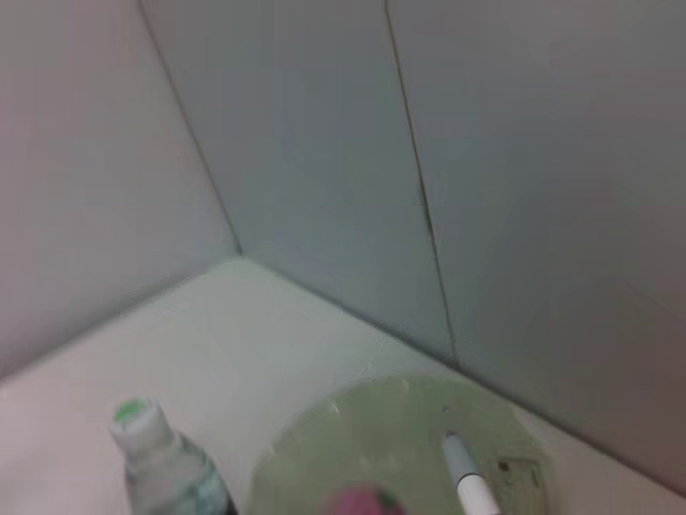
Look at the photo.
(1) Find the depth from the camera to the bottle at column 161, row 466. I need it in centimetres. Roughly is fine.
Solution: Roughly 41 centimetres.
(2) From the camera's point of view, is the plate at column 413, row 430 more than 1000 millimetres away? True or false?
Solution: false
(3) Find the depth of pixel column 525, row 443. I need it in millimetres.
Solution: Approximately 478 millimetres.
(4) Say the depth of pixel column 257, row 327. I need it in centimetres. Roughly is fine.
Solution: 75 centimetres.
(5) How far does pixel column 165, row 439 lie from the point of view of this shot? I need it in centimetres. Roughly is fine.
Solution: Somewhere near 41 centimetres.
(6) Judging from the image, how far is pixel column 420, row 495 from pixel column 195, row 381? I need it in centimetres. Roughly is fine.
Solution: About 29 centimetres, straight-line.
